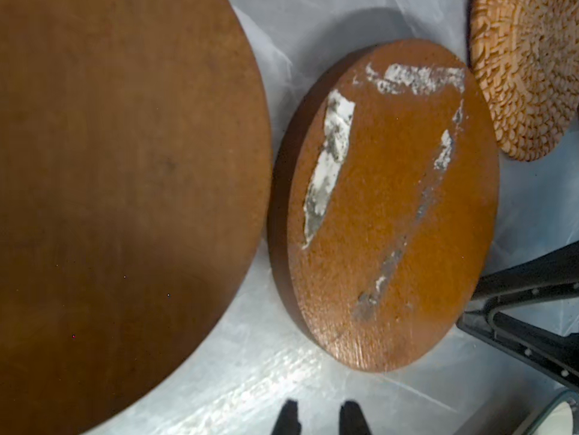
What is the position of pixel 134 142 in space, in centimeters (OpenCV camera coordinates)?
(-3.2, -1.5, 8.8)

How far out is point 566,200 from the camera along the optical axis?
23.3cm

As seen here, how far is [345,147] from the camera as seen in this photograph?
11.7cm

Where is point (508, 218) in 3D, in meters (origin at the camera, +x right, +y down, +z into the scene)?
(0.113, 0.000, 0.198)

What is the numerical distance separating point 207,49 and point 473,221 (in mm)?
122

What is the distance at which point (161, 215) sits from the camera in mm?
94

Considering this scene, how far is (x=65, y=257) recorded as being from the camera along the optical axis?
3.37 inches

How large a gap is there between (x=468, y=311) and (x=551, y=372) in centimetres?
4.0

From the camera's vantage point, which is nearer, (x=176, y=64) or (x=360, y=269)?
(x=176, y=64)

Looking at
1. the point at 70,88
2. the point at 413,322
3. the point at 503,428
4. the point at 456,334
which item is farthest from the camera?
the point at 503,428

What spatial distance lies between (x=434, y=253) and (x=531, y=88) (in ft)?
0.321

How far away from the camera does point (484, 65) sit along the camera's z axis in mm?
157

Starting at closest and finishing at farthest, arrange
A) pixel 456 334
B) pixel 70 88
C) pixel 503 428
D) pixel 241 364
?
pixel 70 88 → pixel 241 364 → pixel 456 334 → pixel 503 428

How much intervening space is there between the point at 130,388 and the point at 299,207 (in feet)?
0.187

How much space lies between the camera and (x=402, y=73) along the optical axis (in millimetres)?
124

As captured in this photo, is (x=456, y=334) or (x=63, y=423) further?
(x=456, y=334)

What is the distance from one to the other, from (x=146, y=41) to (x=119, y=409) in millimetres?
76

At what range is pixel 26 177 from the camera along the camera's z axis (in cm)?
8.0

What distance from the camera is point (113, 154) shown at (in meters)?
0.087

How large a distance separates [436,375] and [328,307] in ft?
0.302

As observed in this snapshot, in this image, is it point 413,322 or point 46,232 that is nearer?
point 46,232

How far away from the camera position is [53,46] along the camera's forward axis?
7.8cm

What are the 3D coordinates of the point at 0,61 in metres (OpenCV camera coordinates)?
(-0.050, -0.026, 0.074)
